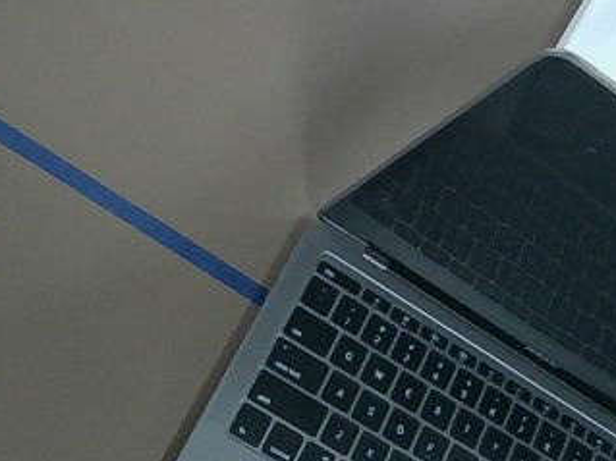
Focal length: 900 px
The surface at x=400, y=365 closer than the surface at x=499, y=215? Yes or no?
=> no
